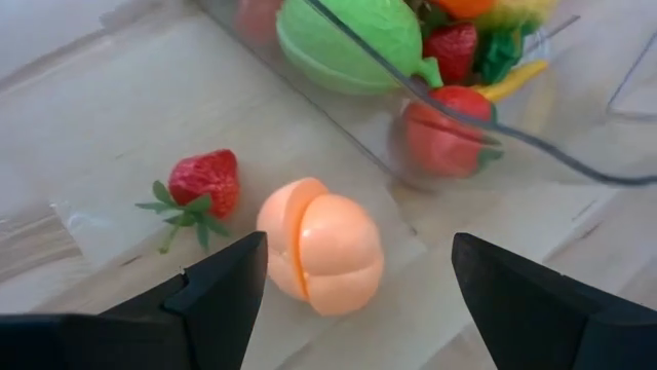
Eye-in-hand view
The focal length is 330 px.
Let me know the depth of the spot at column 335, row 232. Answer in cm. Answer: 13.7 centimetres
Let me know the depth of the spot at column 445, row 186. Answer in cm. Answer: 19.2 centimetres
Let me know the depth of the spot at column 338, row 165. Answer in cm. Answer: 18.2 centimetres
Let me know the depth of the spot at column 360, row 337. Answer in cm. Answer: 17.2 centimetres
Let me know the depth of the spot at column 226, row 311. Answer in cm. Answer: 7.4 centimetres
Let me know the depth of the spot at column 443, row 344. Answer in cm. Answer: 18.0 centimetres
